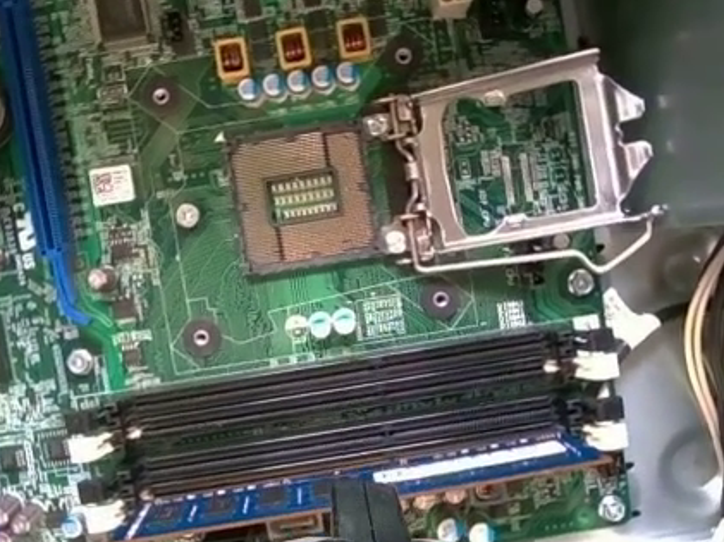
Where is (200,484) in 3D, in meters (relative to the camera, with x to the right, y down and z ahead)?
(-0.050, 0.066, 0.204)

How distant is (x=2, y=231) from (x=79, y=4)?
7.4 cm

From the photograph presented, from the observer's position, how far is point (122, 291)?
20.7 cm

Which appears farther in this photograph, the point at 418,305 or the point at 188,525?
the point at 418,305

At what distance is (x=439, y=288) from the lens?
0.212 meters

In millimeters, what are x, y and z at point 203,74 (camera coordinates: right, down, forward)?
(-48, -60, 207)

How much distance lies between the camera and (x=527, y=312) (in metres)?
0.214

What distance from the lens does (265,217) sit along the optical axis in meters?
0.207

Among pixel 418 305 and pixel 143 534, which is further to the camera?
pixel 418 305

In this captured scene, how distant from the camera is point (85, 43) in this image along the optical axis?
204 mm

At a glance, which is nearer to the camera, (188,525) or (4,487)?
(188,525)

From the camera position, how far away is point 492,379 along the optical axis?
0.684 ft

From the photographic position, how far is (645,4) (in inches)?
7.15

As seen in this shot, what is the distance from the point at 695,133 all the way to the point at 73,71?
0.571 feet

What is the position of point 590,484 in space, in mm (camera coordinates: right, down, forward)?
(72, 67, 217)

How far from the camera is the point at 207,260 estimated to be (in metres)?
0.208

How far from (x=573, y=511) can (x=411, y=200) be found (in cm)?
11.1

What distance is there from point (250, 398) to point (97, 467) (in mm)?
49

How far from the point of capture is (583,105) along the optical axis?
191 mm

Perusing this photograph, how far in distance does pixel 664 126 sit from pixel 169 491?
0.570 feet

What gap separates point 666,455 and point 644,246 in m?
0.069
